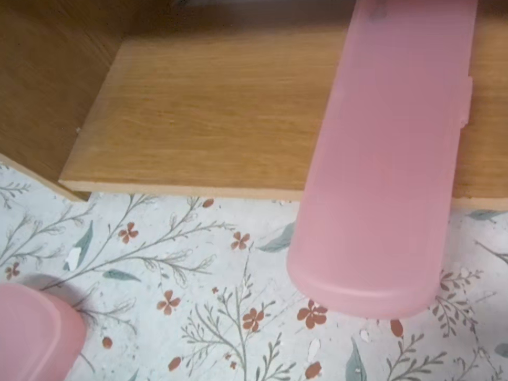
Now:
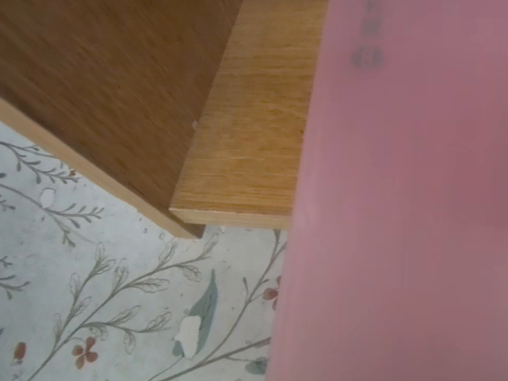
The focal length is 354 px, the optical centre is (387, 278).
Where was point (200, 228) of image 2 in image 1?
[87, 194]
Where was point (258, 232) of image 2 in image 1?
[121, 196]
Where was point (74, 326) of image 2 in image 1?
[7, 256]
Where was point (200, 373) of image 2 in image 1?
[77, 279]
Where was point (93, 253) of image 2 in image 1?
[22, 212]
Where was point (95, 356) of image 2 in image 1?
[18, 272]
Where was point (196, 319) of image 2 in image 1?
[78, 249]
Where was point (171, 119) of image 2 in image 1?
[58, 127]
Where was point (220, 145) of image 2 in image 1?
[91, 142]
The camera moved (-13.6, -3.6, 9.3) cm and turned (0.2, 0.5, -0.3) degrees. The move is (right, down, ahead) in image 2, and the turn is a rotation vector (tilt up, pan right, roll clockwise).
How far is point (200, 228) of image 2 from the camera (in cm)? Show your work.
In image 1: (87, 194)
Lens distortion: small, but non-square pixels can throw off triangulation
Depth by eye ≈ 16.2 cm
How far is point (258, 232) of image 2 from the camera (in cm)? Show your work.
In image 1: (121, 196)
Lens distortion: small
With the camera's turn undone = (121, 196) rotated by (-0.2, -0.5, 0.3) degrees = (117, 195)
Parallax in x = 117 − 258 = -141 px
Pixels from centre = 117 − 387 = -270 px
Depth = (focal length × move right − pixels from centre × move ahead) / parallax = (354 × (-13.6) − (-270) × 9.3) / (-141) = (-4814.4 − (-2511)) / (-141) = -2303.4 / (-141) = 16.3 cm
